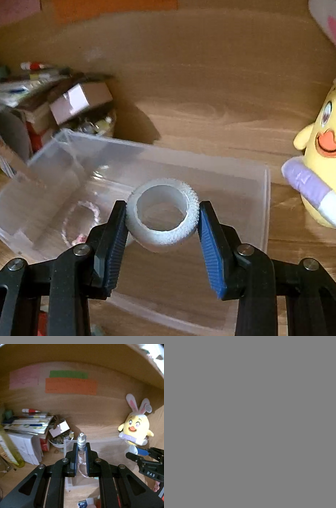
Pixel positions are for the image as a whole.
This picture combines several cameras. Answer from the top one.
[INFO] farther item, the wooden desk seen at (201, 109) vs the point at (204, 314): The wooden desk seen at (201, 109)
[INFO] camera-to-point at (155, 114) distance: 349 mm
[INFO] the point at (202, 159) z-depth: 223 mm
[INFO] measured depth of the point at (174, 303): 183 mm
